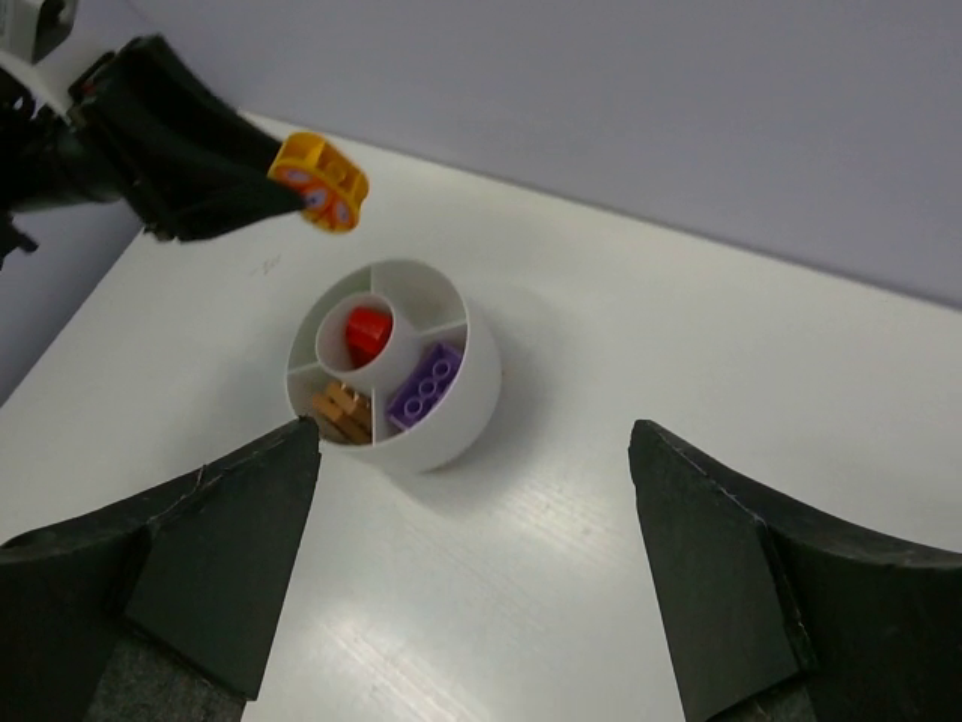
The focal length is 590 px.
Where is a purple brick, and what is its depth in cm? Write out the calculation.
Pixel: (426, 387)
Edges: (396, 425), (455, 347)
Size in the image = sqrt((455 - 396)^2 + (425 - 347)^2) = 98 px
Actual size ≈ 6.7 cm
Distance = focal length * actual size / size in the image = 590 * 6.7 / 98 = 40.3 cm
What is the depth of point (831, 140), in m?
0.330
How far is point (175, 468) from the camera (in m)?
0.565
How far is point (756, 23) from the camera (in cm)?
29.3
